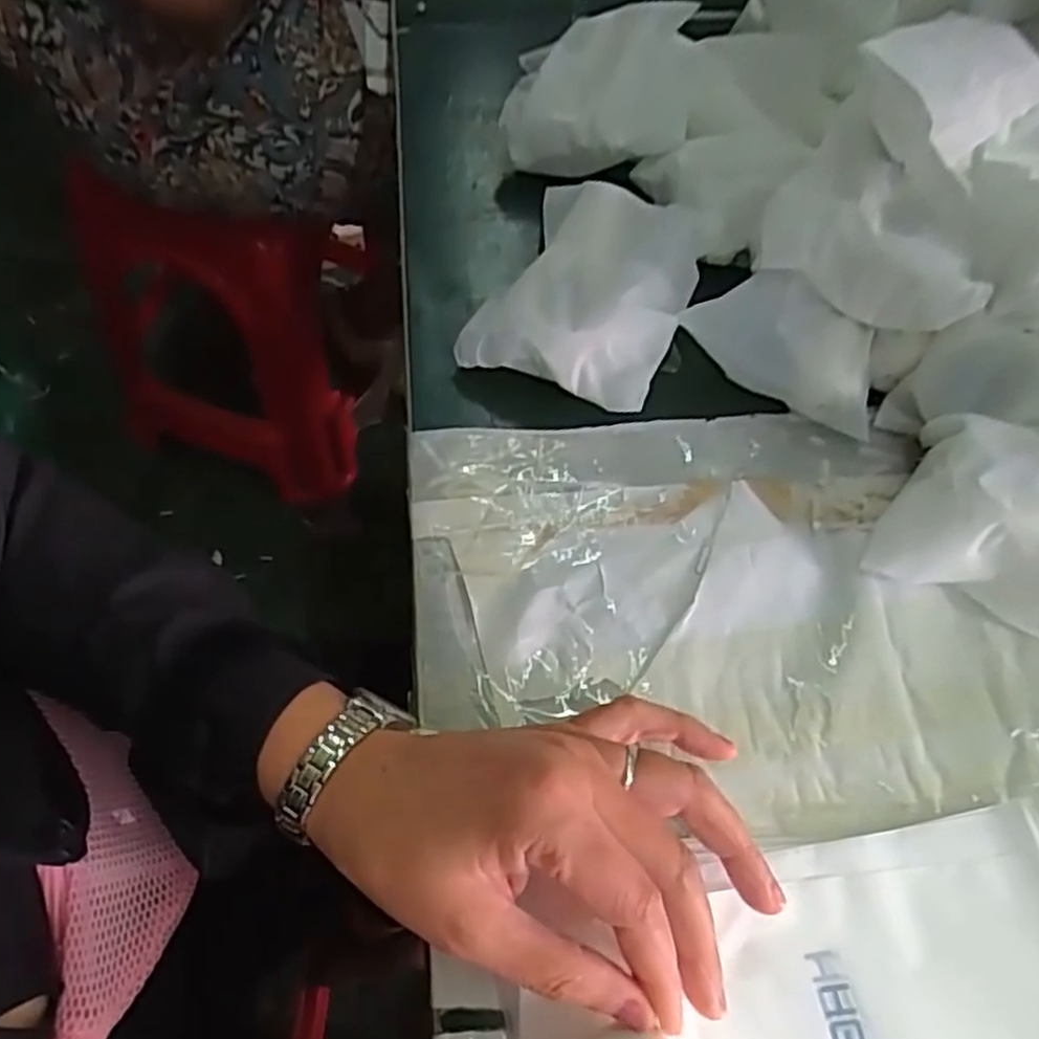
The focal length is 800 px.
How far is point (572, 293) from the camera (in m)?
0.373
